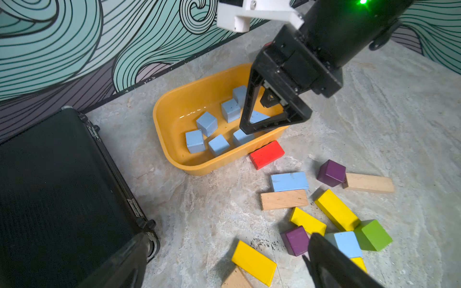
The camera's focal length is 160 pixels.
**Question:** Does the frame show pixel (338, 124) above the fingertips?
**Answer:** yes

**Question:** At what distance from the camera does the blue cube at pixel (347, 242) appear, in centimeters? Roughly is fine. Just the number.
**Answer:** 23

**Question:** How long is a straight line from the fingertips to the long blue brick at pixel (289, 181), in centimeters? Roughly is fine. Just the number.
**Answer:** 21

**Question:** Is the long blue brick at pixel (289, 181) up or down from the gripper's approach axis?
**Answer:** down

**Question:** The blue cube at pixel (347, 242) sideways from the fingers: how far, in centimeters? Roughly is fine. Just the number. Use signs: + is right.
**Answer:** +17

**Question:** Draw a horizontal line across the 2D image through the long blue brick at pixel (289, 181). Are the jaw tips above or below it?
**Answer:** below

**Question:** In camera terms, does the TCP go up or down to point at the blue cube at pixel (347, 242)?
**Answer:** down

